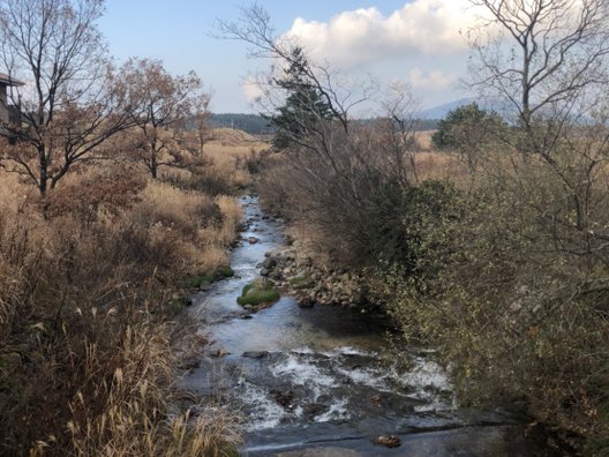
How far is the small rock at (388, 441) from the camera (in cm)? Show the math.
Edges: (375, 441), (401, 441)
Physical size ≈ 31.6 cm
Size in the image = 401 − 375 = 26 px
Focal length ≈ 550 px
Distance = focal length × physical size ÷ size in the image = 550 × 31.6 ÷ 26 = 668.5 cm
